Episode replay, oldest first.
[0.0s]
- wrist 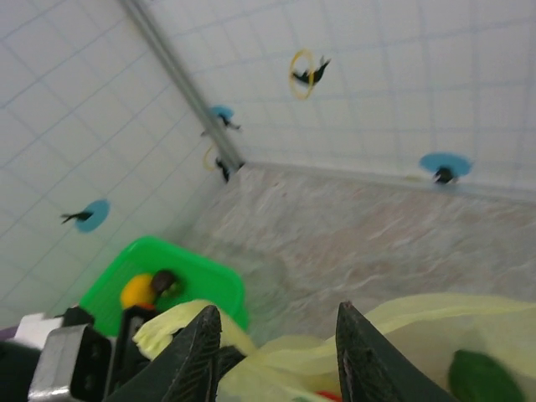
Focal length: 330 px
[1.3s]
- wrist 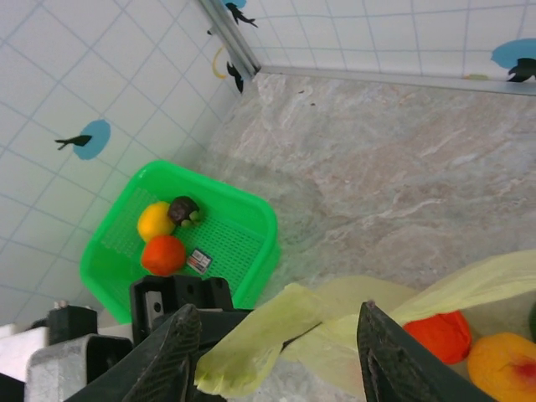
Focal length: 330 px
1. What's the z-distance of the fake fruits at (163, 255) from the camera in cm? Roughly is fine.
about 57 centimeters
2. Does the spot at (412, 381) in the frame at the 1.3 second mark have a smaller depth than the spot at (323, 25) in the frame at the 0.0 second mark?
yes
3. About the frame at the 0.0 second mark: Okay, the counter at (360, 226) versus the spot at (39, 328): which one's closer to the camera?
the spot at (39, 328)
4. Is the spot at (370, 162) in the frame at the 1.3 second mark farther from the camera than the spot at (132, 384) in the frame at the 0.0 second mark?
yes
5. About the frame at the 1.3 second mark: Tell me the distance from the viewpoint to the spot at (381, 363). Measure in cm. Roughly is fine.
about 8 centimeters
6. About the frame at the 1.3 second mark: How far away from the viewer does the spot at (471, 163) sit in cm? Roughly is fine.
about 46 centimeters
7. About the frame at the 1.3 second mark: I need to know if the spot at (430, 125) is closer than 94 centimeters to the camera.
yes
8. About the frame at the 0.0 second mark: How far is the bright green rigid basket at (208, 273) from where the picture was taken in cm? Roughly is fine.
about 61 centimeters
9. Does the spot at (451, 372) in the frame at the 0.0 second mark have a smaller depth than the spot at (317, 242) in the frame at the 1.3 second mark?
yes
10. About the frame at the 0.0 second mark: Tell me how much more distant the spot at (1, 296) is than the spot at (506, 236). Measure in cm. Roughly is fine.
about 10 centimeters
